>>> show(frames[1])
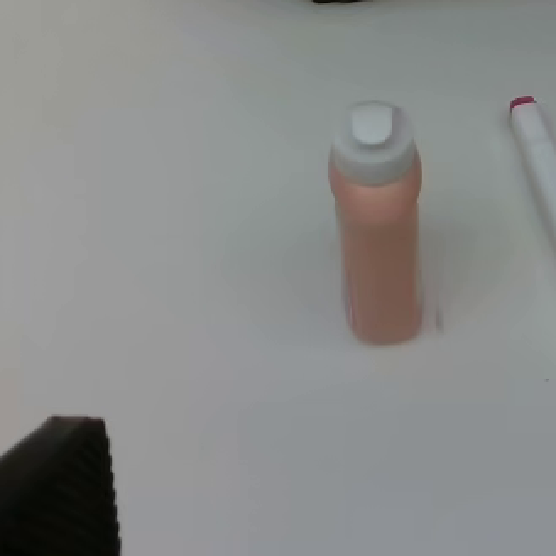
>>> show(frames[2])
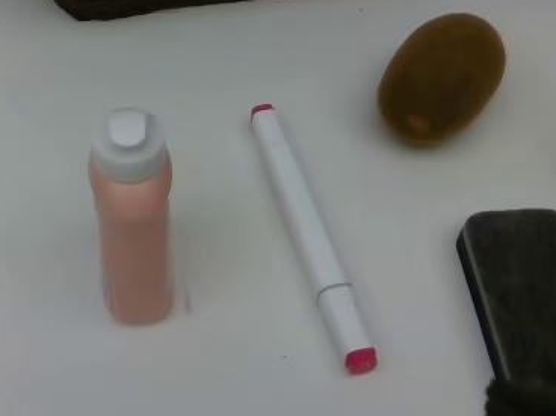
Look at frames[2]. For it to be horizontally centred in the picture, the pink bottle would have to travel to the right.
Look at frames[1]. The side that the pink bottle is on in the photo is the right.
